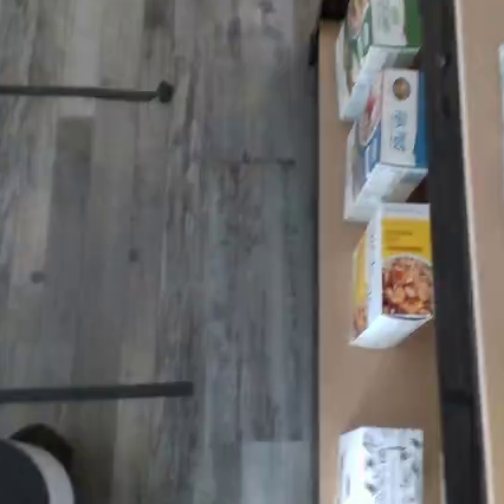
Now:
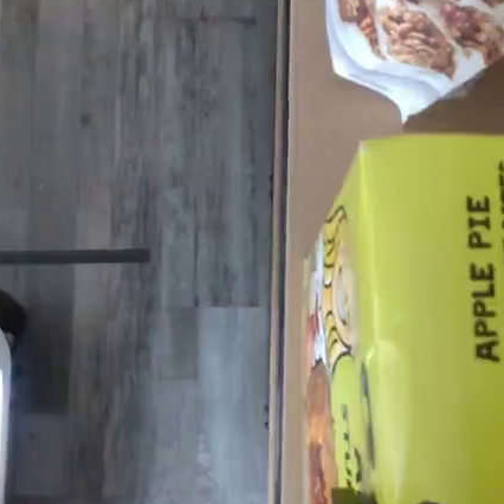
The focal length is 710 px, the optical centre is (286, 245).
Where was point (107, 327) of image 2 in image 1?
[149, 464]
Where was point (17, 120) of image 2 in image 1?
[66, 256]
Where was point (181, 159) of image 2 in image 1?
[225, 292]
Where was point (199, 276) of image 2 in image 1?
[243, 409]
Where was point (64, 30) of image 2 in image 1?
[114, 172]
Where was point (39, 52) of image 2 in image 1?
[90, 192]
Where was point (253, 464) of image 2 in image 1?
out of view
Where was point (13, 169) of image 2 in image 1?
[60, 304]
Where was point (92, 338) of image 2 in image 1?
[135, 477]
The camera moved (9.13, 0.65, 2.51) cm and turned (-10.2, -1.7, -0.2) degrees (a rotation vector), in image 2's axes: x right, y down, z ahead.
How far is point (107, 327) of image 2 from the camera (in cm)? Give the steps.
Match in image 1: (149, 464)
Lens distortion: small
With the camera's turn undone = (149, 464) rotated by (10.2, 1.7, 0.2) degrees = (175, 330)
Disparity in x = 175 - 107 = 68 px
Pixels from centre = 175 - 286 = -111 px
Depth = (focal length * move right - pixels from centre * move ahead) / disparity = (710 * 9.13 - (-111) * 2.51) / 68 = (6482.3 - (-278.61)) / 68 = 6760.91 / 68 = 99.4 cm
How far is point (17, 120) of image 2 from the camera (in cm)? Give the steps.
Match in image 1: (66, 256)
Lens distortion: small
With the camera's turn undone = (66, 256) rotated by (10.2, 1.7, 0.2) degrees = (86, 128)
Disparity in x = 86 - 17 = 69 px
Pixels from centre = 86 - 286 = -200 px
Depth = (focal length * move right - pixels from centre * move ahead) / disparity = (710 * 9.13 - (-200) * 2.51) / 69 = (6482.3 - (-502)) / 69 = 6984.3 / 69 = 101.2 cm
